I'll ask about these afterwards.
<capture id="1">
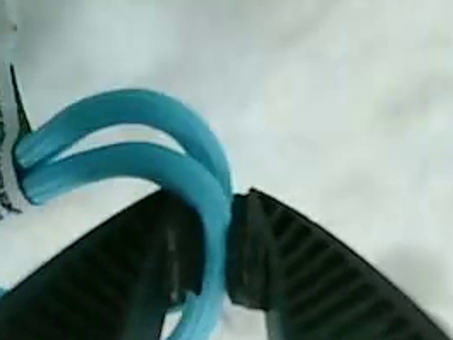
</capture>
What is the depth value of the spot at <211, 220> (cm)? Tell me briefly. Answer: 12.8 centimeters.
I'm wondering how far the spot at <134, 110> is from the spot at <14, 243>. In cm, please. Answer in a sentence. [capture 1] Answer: That's roughly 5.4 centimeters.
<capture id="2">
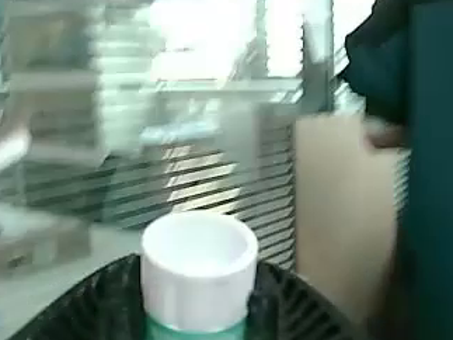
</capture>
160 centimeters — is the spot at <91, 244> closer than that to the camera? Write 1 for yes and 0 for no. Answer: 1
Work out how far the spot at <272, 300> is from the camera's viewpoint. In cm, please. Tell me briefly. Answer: 11.8 centimeters, roughly.
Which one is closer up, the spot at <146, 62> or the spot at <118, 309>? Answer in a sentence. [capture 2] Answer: It looks like the spot at <118, 309> is nearer.
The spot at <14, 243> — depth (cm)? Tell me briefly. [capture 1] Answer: About 17.0 centimeters.
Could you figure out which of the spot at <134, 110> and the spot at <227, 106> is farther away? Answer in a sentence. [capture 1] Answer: The spot at <227, 106> is deeper.
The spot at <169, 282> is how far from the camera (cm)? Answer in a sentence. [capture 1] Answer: The depth is 12.4 centimeters.
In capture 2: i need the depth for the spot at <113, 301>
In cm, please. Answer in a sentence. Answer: Its depth is about 11.5 centimeters.
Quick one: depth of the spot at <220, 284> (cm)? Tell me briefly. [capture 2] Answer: About 11.8 centimeters from the camera.
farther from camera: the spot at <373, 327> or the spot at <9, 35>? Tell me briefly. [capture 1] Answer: The spot at <9, 35>, I'd say.
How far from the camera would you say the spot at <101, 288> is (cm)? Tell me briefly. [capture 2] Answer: Depth: 11.9 centimeters.
